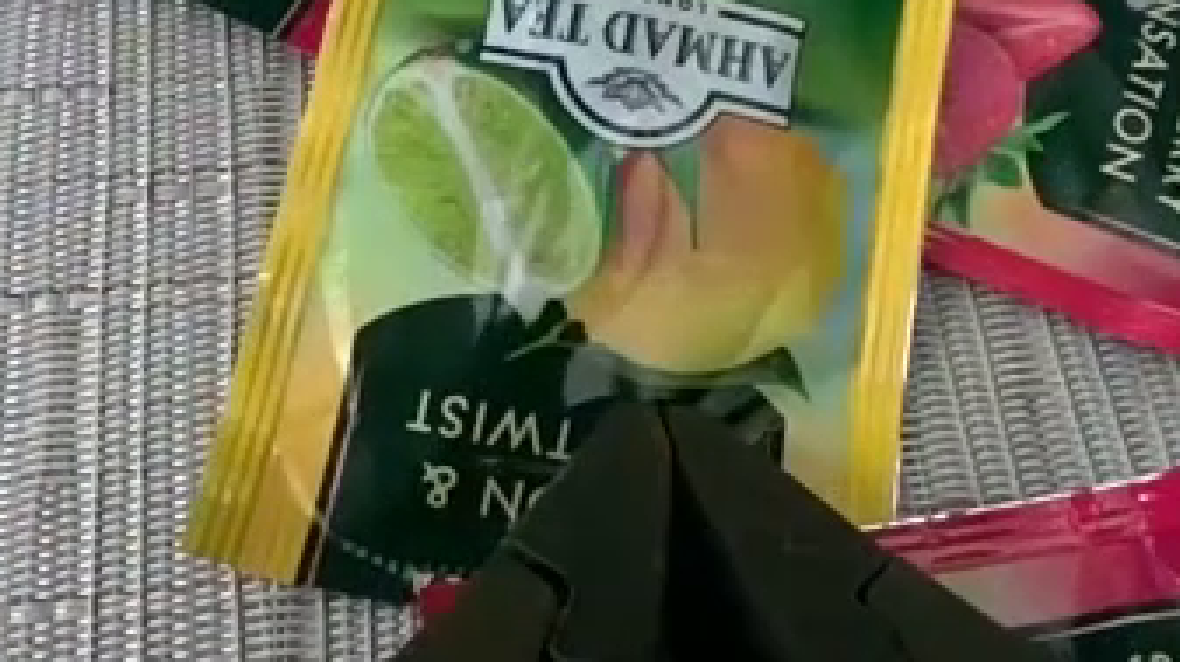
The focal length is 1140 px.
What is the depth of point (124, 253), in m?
0.11
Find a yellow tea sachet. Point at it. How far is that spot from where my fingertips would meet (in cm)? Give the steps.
Where the fingertips would meet: at (680, 470), depth ≈ 11.0 cm
Yellow tea sachet: at (611, 176), depth ≈ 11.4 cm
Forward = object depth − fingertip depth = 11.4 − 11.0 = 0.4 cm
Right of the fingertips ≈ -0.7 cm
Down from the fingertips ≈ -2.9 cm
Distance = √(forward² + right² + down²) = √(0.4² + (-0.7)² + (-2.9)²) = 3.0 cm
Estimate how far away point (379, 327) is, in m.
0.11
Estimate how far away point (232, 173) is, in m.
0.12
